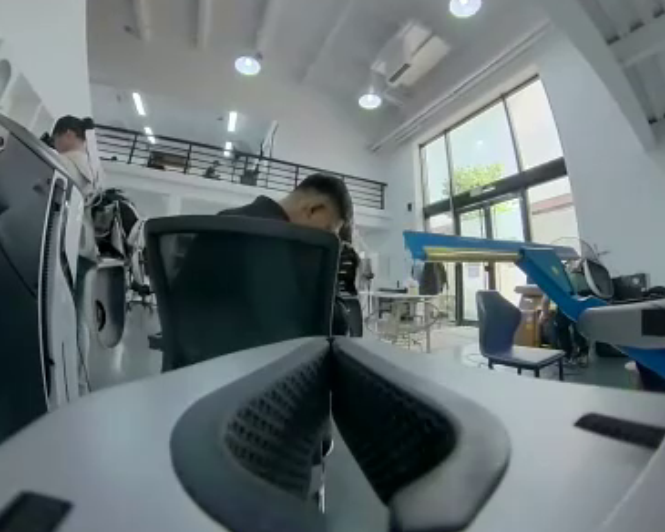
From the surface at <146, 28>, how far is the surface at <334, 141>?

18 feet

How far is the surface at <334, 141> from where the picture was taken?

22 feet

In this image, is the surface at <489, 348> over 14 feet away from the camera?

No

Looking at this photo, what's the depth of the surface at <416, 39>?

13 feet

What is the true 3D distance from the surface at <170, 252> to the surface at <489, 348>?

6 feet

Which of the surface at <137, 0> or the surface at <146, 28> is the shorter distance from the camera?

The surface at <137, 0>

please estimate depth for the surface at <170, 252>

2 feet

